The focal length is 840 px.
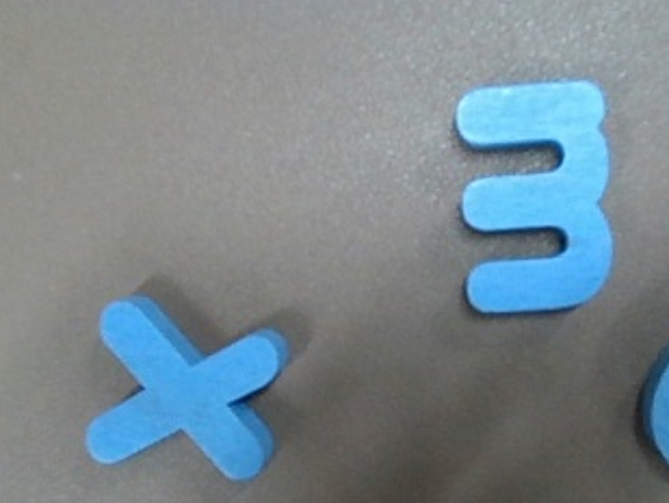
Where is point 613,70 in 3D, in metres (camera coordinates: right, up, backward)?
(0.046, 0.030, -0.139)

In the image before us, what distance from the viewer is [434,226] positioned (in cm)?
14.4

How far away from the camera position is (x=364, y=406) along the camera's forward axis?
0.146 metres

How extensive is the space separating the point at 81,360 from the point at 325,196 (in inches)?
2.08

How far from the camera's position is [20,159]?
153 mm

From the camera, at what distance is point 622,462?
13.9 centimetres

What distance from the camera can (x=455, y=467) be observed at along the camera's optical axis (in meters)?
0.144

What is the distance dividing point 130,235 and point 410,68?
5.6 cm

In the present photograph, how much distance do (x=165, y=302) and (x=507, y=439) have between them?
2.54 inches

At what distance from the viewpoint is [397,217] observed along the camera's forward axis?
0.144 meters

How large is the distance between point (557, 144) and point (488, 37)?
2.2cm

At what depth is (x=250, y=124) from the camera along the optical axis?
0.148 m

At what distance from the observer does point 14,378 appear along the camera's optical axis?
0.155 metres

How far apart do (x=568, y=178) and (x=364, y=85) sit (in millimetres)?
37

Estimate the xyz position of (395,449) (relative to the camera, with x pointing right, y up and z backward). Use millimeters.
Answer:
(11, -35, -145)

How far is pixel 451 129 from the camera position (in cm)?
14.3

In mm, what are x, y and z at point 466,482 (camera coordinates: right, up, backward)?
(23, -41, -143)

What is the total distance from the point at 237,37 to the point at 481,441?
8.0cm
